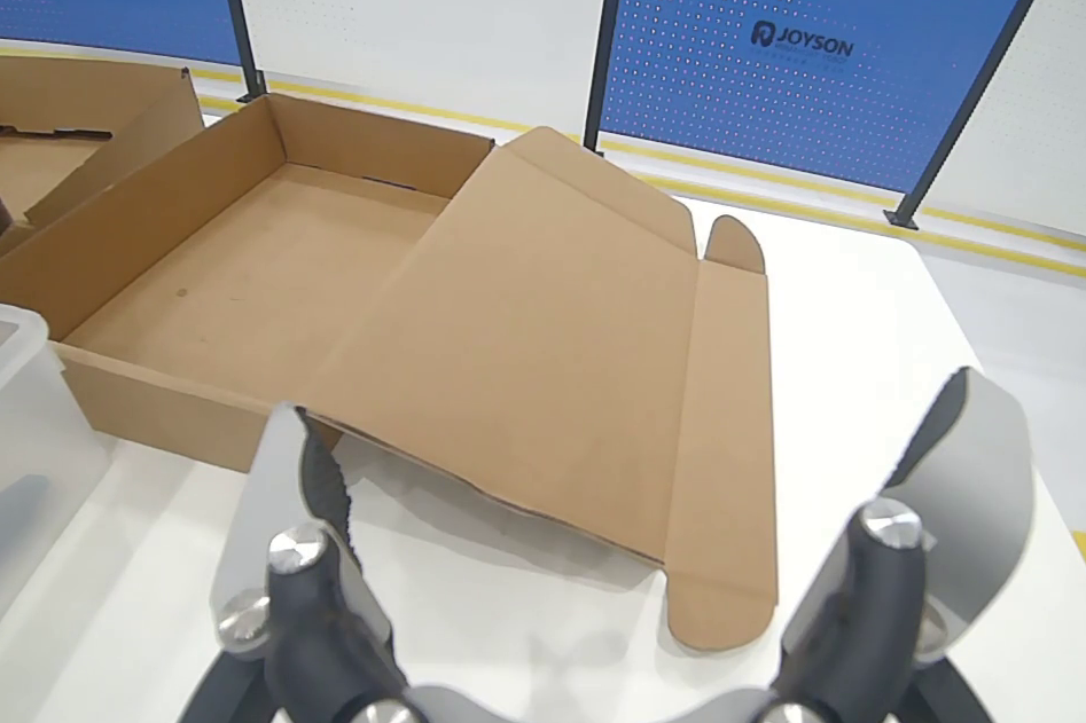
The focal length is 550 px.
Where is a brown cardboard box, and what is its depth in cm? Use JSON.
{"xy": [516, 317], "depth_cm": 34.8}
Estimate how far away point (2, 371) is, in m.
0.207
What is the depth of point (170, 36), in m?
2.202
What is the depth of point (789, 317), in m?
0.476
